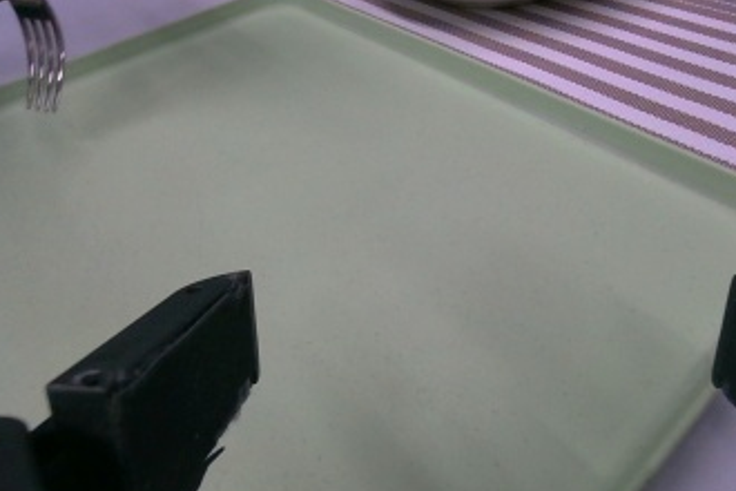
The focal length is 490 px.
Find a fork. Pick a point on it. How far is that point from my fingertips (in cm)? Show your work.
Where the fingertips would meet: pixel (474, 289), depth ≈ 11.2 cm
Fork: pixel (39, 72), depth ≈ 27.1 cm
Ahead = object depth - fingertip depth = 27.1 - 11.2 = 15.9 cm
Right of the fingertips ≈ -23.2 cm
Down from the fingertips ≈ -11.0 cm
Total distance = √(ahead² + right² + down²) = √(15.9² + (-23.2)² + (-11.0)²) = 30.2 cm
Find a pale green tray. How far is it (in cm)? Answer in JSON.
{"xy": [494, 248], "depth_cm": 18.0}
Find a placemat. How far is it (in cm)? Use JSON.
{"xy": [703, 61], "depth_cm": 25.6}
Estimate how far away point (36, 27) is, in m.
0.26
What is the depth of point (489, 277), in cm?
17.1
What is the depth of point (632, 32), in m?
0.28
